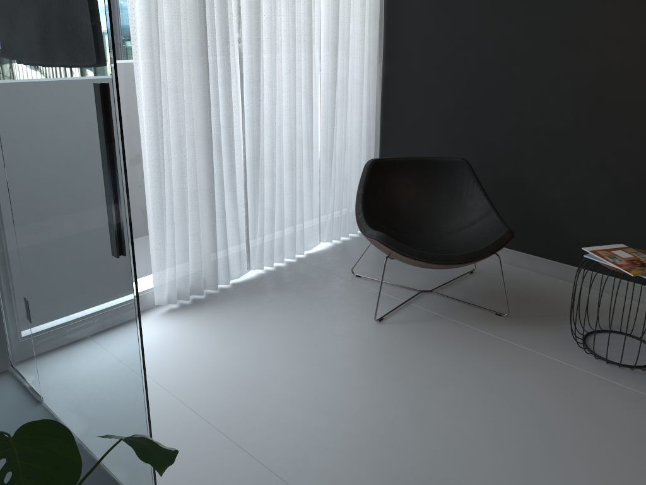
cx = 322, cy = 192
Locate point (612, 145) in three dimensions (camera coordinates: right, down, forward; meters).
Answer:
(1.52, -0.25, 2.93)

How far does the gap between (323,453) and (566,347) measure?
1300 mm

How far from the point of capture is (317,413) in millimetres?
2112

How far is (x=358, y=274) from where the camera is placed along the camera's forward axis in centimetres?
329

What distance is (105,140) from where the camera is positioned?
1292 mm

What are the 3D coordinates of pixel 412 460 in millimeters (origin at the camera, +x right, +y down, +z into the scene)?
(301, 903, 1880)

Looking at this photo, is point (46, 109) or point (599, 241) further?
point (599, 241)

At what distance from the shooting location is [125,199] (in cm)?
137

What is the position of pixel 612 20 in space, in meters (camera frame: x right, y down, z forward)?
(1.46, -0.87, 2.81)

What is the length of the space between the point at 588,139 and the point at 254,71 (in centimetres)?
183

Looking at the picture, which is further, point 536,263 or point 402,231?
point 536,263

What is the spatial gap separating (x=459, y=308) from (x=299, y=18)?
1.82 m

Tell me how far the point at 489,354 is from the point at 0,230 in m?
2.05

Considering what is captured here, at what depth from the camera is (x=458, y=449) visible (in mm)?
1929

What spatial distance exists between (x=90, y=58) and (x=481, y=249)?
78.3 inches

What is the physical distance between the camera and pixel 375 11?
11.8 feet

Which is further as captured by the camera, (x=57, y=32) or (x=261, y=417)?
(x=261, y=417)

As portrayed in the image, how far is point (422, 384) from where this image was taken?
229 centimetres

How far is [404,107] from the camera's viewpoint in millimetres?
3768

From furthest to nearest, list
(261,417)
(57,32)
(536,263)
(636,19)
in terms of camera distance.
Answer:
(536,263)
(636,19)
(261,417)
(57,32)

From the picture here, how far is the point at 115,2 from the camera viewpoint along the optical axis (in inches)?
98.9

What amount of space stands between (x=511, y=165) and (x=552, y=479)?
191cm

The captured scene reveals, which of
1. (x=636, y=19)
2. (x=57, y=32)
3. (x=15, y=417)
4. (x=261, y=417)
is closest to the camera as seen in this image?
(x=57, y=32)
